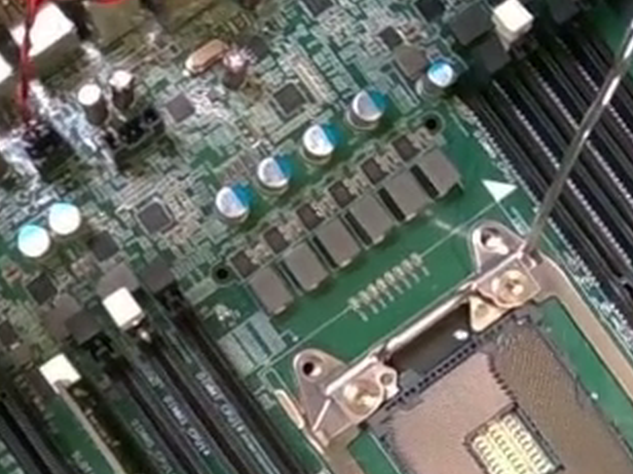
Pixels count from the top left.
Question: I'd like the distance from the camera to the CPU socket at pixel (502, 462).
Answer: 20.7 centimetres

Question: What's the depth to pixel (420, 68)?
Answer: 22.0 centimetres

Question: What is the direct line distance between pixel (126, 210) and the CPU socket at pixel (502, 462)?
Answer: 11.5 centimetres

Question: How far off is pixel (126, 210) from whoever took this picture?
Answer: 20.4 centimetres

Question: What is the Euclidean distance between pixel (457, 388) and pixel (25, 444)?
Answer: 10.8 centimetres

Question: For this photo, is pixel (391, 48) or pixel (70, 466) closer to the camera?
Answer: pixel (70, 466)

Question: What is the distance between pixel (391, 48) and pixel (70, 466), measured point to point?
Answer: 13.5 centimetres

